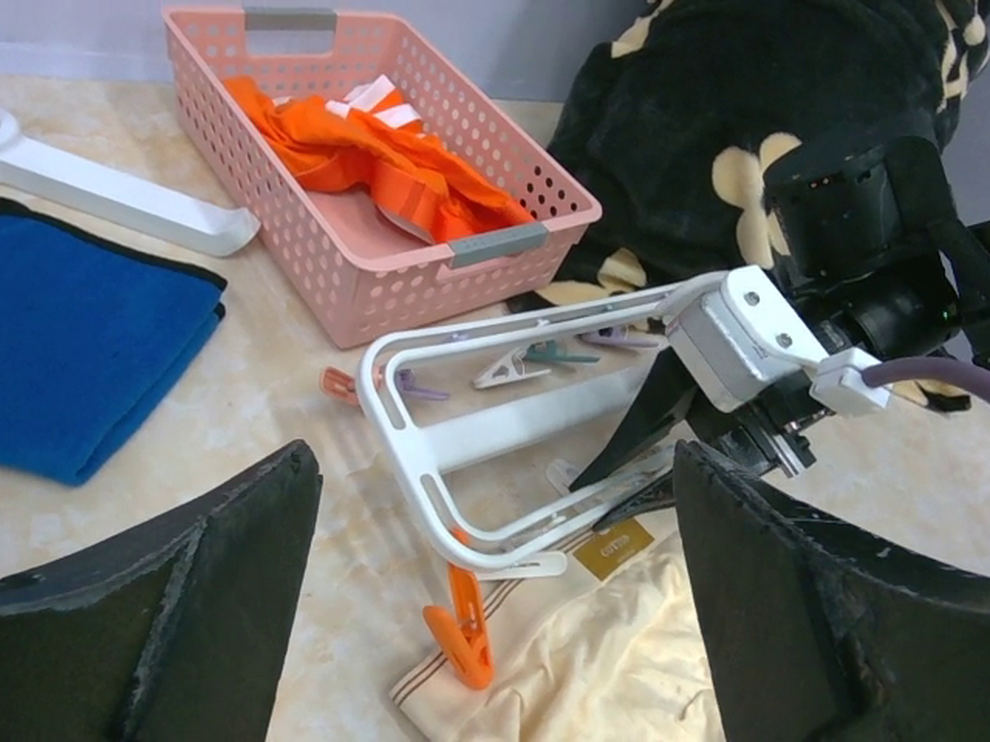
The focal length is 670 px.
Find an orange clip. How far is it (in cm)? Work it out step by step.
Pixel: (458, 629)
Opposite edges: (433, 633), (484, 623)
Apparent size = √((484 - 433)² + (633 - 623)²) = 52 px
True size ≈ 2.5 cm
Distance = focal length · true size / apparent size = 670 · 2.5 / 52 = 32.2 cm
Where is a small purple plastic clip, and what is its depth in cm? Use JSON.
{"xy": [441, 394], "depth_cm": 43.9}
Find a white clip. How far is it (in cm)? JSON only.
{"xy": [505, 371], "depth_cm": 46.8}
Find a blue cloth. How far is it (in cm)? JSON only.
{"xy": [17, 331], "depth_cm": 34.5}
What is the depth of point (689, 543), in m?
0.136
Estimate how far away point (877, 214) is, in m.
0.285
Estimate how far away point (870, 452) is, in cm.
55.5
